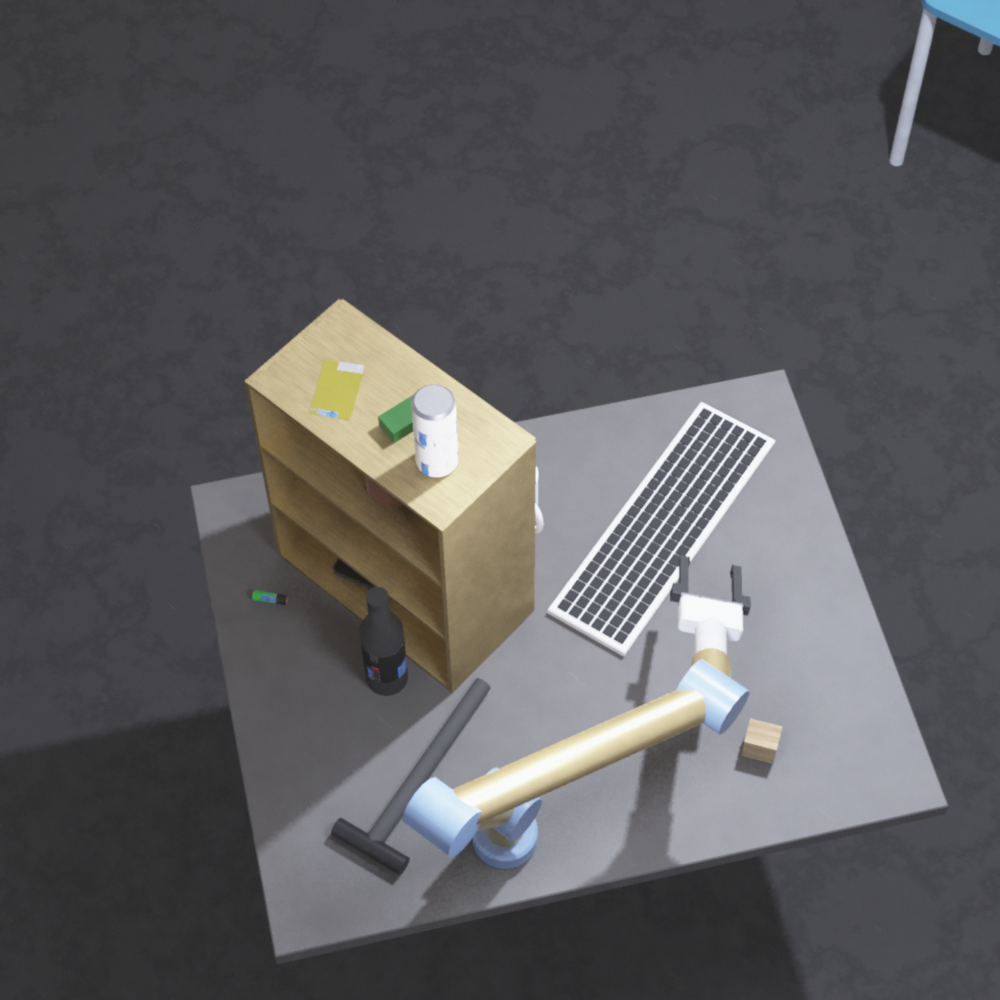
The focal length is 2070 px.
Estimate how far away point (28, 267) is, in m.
4.147
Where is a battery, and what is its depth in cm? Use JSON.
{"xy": [270, 597], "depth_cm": 299.4}
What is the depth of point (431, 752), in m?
2.848
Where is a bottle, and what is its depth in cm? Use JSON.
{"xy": [383, 645], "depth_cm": 280.2}
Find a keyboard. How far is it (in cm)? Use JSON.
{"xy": [661, 528], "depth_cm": 304.7}
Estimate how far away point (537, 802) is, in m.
2.692
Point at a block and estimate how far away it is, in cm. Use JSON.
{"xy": [761, 741], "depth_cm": 283.3}
